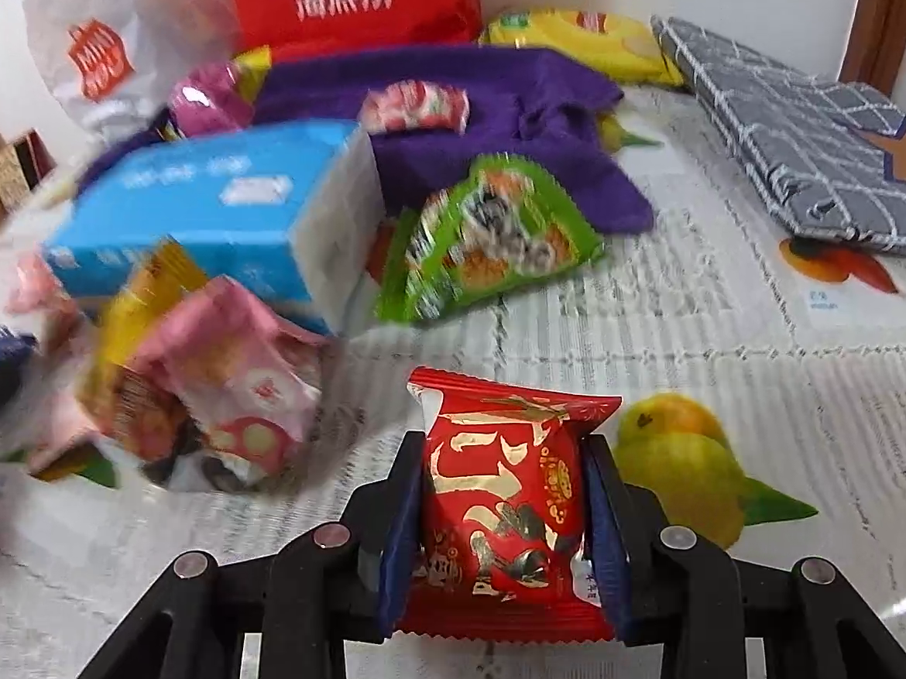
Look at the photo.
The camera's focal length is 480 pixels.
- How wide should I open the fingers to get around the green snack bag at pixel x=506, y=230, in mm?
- 43 mm
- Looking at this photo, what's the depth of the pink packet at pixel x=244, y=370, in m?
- 0.112 m
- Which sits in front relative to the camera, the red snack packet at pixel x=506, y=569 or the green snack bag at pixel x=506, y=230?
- the red snack packet
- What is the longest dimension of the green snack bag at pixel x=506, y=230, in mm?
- 78 mm
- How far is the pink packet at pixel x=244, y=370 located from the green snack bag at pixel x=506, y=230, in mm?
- 101 mm
